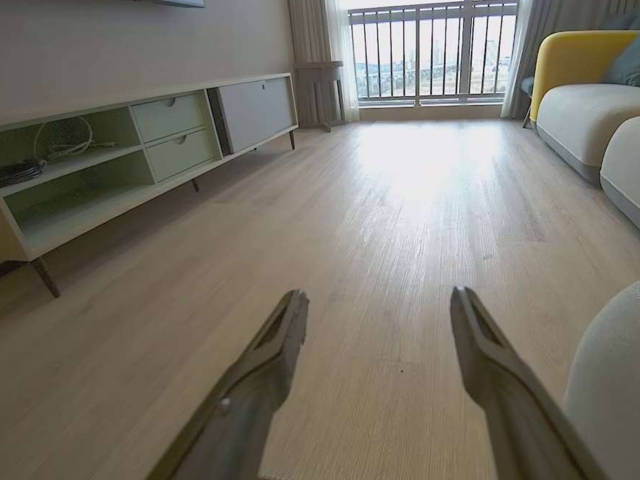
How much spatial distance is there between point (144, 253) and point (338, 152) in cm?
146.0

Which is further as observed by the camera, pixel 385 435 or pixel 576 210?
pixel 576 210

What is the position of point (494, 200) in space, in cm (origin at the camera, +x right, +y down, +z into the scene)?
(73.6, -16.7, 143.4)

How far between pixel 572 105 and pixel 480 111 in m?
1.615

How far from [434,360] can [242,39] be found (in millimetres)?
2627

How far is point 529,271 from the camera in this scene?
0.962 meters

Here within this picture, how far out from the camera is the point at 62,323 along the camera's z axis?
1090 millimetres

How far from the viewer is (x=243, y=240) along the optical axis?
140.8cm

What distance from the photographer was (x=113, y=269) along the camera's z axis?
134.0 cm

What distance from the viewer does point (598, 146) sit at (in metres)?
1.316

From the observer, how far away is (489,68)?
10.241ft

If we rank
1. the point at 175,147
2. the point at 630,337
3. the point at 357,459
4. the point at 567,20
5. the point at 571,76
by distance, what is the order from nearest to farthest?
the point at 630,337 → the point at 357,459 → the point at 175,147 → the point at 571,76 → the point at 567,20

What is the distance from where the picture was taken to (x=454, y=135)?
8.509 feet

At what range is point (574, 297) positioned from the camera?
0.834 meters

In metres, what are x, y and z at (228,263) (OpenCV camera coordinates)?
(-0.298, 0.079, 1.261)

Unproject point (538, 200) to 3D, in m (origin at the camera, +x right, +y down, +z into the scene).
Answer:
(0.904, -0.163, 1.373)

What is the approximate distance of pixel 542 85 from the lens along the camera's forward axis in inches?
86.38

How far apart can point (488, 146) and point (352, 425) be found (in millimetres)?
2116

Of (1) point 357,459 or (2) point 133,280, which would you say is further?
(2) point 133,280

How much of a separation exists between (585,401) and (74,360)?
105.7cm

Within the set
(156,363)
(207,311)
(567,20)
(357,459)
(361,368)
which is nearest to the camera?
(357,459)

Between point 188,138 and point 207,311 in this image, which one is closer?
point 207,311

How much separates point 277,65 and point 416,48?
1.311 meters
